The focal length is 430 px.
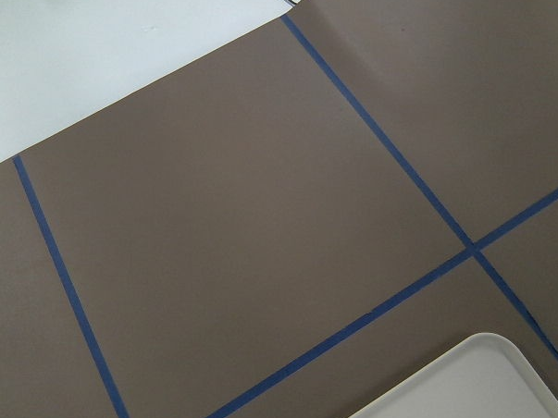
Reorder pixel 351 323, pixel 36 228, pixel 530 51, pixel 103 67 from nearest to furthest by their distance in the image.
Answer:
pixel 351 323 → pixel 36 228 → pixel 530 51 → pixel 103 67

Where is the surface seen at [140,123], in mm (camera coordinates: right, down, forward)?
(-178, -110, 553)

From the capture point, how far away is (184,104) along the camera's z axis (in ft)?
1.830

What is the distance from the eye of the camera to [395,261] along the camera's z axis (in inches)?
18.37

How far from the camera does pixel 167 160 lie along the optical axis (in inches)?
20.92

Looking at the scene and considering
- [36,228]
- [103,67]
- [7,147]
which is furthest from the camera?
[103,67]

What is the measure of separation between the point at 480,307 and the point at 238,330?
25.3 centimetres

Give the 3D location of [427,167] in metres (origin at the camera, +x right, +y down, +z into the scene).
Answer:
(0.174, -0.048, 0.503)

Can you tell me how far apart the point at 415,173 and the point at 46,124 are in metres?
0.565

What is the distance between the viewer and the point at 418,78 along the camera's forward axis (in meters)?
0.547

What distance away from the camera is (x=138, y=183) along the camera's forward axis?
523 mm

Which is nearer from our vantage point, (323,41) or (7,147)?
(323,41)

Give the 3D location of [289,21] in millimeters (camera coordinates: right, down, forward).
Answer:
(14, -257, 593)

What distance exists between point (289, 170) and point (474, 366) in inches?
11.26

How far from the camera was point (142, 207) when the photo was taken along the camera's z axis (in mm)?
511

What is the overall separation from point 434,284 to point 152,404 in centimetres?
31.6

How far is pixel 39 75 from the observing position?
723 millimetres

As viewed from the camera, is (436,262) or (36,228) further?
(36,228)

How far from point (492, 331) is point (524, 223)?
0.126m

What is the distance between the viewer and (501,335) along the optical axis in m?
0.432

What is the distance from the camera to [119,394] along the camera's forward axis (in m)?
0.438

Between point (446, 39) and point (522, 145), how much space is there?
174 millimetres

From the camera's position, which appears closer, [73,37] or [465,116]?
[465,116]
